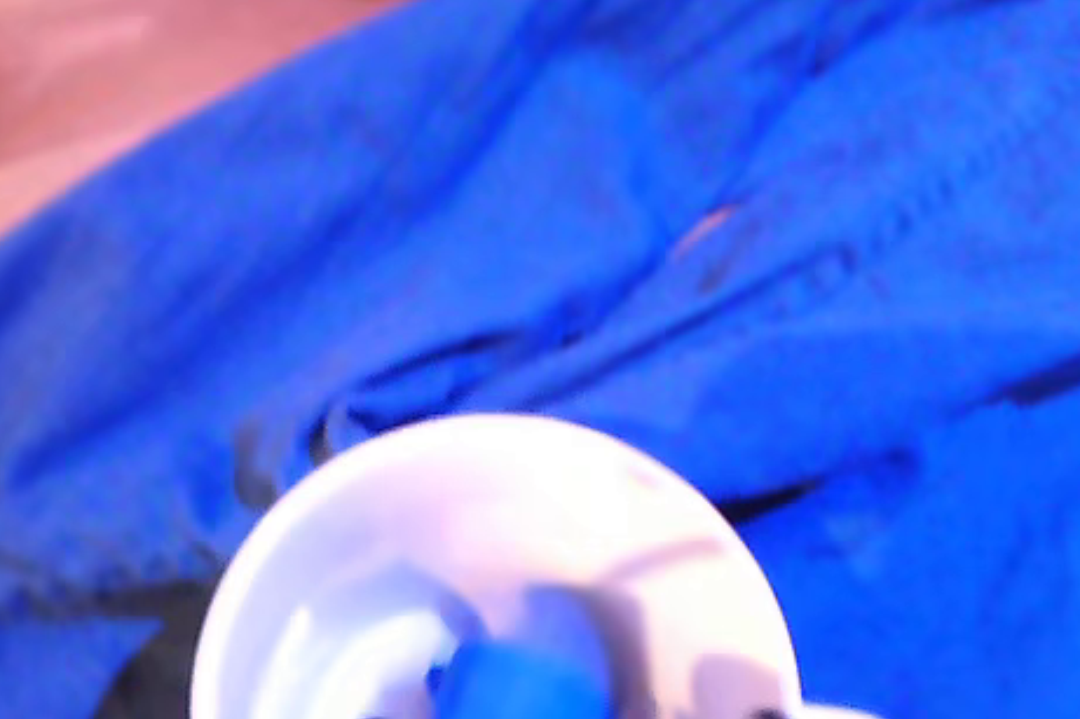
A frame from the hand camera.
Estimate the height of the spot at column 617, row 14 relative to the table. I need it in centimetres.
Its height is 2.6 centimetres.

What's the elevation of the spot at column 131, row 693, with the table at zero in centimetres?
It's 0.0 centimetres up.

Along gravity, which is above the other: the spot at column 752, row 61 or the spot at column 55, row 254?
It's the spot at column 55, row 254.

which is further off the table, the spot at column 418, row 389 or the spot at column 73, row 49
It's the spot at column 418, row 389.

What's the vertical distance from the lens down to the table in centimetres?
The camera is at 20.4 centimetres.

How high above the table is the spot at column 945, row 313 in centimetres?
Its height is 3.5 centimetres.

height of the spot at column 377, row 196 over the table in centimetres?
It's 2.2 centimetres up.

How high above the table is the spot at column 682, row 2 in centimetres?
It's 2.6 centimetres up.

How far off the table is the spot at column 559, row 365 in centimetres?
Its height is 2.0 centimetres.

